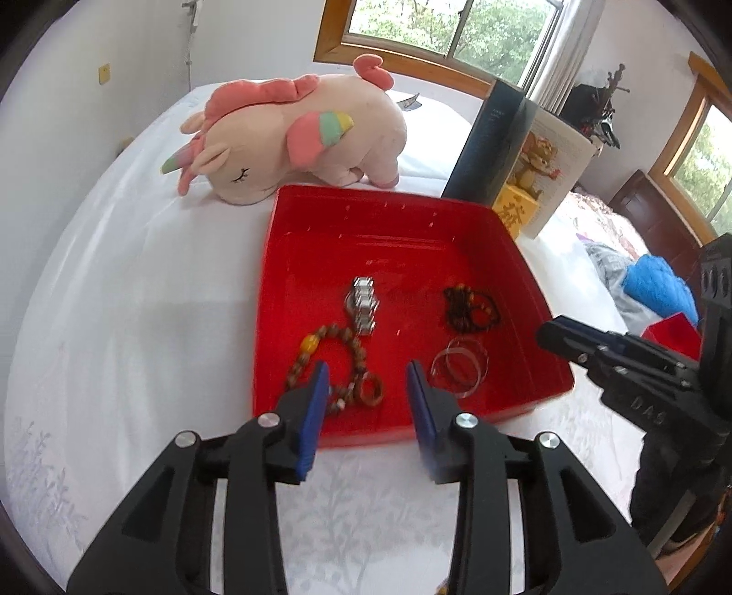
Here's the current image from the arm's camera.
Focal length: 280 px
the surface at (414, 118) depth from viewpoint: 66.1 centimeters.
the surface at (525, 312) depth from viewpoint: 25.9 centimeters.
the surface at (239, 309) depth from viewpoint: 24.1 centimeters.
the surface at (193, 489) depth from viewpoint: 5.0 centimeters.
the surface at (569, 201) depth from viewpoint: 149.5 centimeters.
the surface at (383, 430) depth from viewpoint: 14.4 centimeters.
